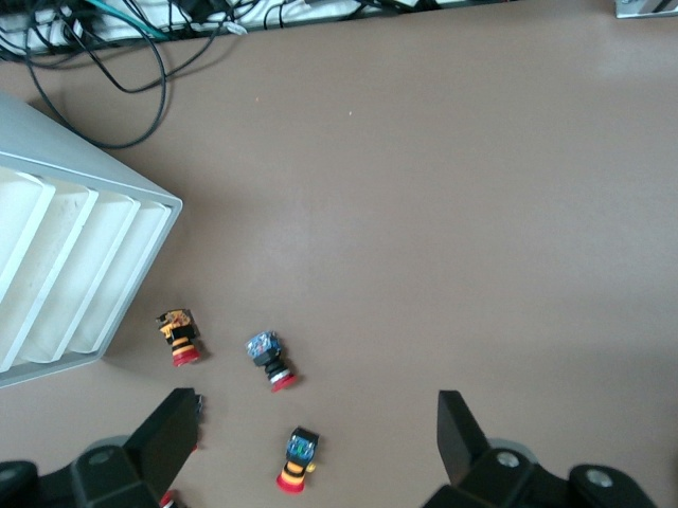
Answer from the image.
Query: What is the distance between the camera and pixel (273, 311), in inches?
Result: around 22.6 in
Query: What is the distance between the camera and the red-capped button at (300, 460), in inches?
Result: around 20.8 in
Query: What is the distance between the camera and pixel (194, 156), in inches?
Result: around 23.8 in
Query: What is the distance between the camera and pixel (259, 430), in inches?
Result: around 22.7 in
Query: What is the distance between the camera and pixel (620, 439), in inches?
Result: around 18.8 in
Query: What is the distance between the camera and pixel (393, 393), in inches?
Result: around 21.1 in
